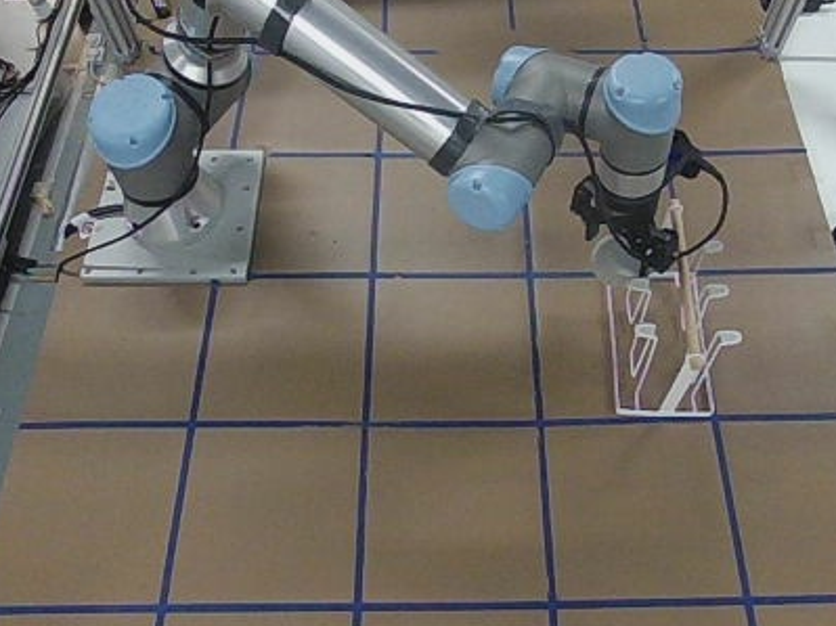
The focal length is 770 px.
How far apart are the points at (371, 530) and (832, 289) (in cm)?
76.4
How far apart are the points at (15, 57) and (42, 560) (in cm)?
191.7
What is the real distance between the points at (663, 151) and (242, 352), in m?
0.647
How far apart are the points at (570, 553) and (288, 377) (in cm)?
45.3
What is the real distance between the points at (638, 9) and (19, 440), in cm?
127.6
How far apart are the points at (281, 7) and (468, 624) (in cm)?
71.6
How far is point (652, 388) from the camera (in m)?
1.076
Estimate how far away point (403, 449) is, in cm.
104.1
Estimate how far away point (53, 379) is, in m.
1.095
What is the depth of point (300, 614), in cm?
94.0
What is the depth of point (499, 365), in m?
1.105
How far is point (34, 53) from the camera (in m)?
2.339
